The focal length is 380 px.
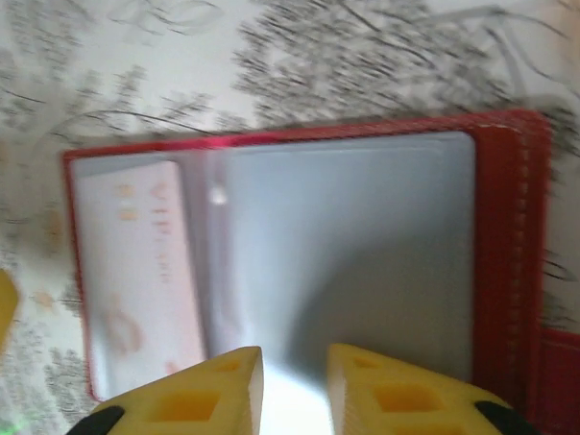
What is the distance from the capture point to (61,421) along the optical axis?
19.4 cm

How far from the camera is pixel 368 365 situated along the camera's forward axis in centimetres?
7.9

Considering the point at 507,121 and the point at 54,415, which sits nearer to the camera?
the point at 507,121

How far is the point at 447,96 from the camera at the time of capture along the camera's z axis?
7.5cm

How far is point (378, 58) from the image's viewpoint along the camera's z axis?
8.2 cm

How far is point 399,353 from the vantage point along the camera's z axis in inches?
3.41

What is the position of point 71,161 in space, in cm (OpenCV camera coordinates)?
(-8.9, -2.3, 15.3)

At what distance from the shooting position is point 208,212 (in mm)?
113

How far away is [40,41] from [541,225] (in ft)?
0.621

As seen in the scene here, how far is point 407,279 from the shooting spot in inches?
3.27

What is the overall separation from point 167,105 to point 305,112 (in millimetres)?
51

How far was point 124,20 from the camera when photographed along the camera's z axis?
12.6 centimetres

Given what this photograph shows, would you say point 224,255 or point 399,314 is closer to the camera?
point 399,314

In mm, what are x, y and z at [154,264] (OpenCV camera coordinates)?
(-47, 16, 129)

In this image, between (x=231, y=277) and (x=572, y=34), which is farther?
(x=231, y=277)

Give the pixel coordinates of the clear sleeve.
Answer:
[349,249]

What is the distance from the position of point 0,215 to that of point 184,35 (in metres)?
0.163

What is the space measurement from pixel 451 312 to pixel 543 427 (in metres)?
0.027
